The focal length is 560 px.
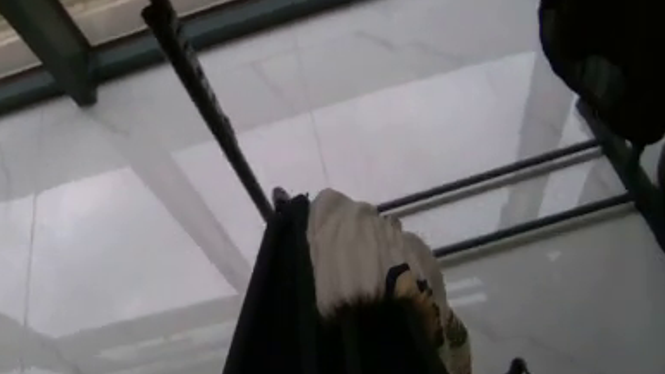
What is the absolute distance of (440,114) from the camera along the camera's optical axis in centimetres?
118.1

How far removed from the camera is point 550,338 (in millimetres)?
983

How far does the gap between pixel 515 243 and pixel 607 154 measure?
0.776ft

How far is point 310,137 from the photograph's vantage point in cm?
119.1

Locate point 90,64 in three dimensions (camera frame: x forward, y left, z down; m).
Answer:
(1.274, 0.564, -0.287)

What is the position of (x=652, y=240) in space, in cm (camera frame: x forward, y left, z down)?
(103.2, -54.5, 9.5)

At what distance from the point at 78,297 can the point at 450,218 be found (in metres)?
0.727

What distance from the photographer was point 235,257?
1.059m

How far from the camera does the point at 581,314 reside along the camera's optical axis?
99.6 cm

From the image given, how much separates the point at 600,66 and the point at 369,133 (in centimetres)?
47.2

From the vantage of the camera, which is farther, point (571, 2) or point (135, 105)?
point (135, 105)

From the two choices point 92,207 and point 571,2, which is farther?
point 92,207

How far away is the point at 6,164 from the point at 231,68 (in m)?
0.556

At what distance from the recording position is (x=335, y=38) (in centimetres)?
128.8

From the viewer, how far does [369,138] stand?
1.175 m

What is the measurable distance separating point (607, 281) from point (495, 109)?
382 millimetres

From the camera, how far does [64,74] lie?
3.880ft

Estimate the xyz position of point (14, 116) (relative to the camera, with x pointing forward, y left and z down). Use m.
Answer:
(1.252, 0.745, -0.168)

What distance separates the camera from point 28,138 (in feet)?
4.012

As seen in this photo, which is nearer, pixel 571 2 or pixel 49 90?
pixel 571 2

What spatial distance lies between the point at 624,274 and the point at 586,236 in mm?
86
